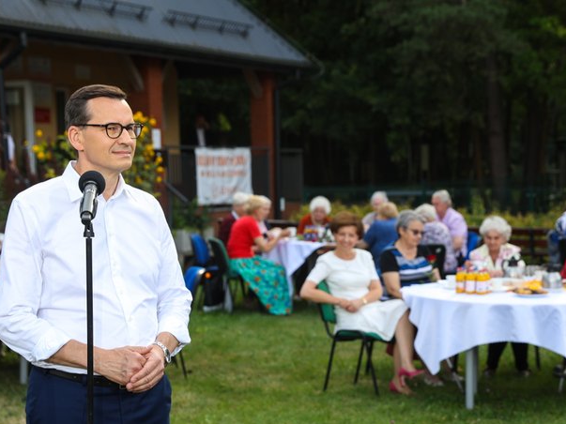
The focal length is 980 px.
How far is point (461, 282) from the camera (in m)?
7.56
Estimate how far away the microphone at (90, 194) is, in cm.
274.6
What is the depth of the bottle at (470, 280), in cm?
744.9
